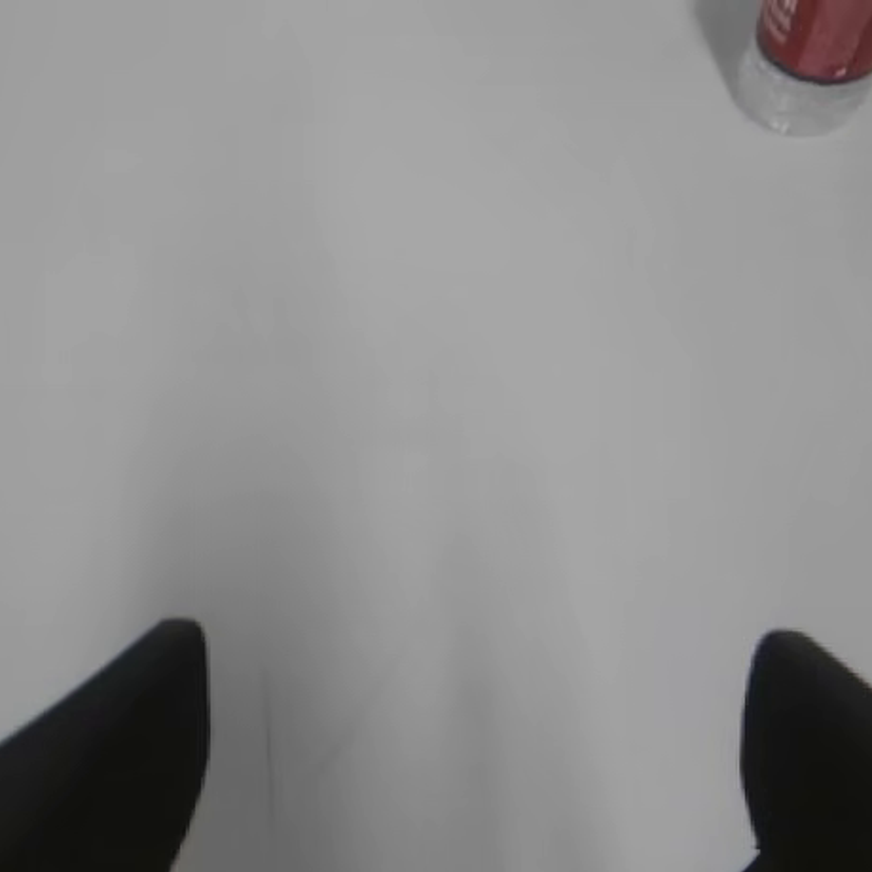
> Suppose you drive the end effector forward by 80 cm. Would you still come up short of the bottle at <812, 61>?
no
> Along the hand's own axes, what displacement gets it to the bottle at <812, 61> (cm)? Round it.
right by 15 cm; up by 8 cm; forward by 34 cm
